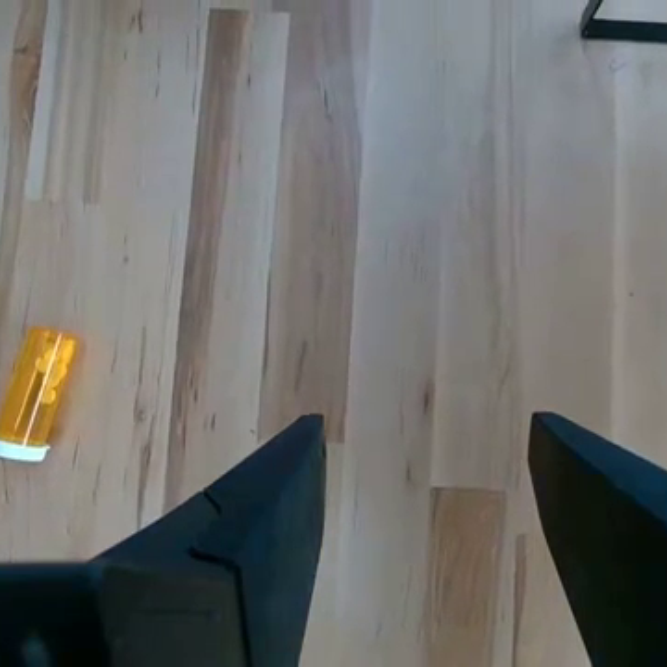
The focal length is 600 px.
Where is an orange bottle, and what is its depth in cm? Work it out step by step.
Position in the image: (34, 393)
Edge pixels: (11, 458), (54, 329)
Apparent span = √((54 − 11)² + (458 − 329)²) = 136 px
True span ≈ 6.3 cm
Depth = focal length × true span / apparent span = 600 × 6.3 / 136 = 27.8 cm
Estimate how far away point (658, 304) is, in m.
0.308
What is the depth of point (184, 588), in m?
0.046
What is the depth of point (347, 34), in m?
0.321
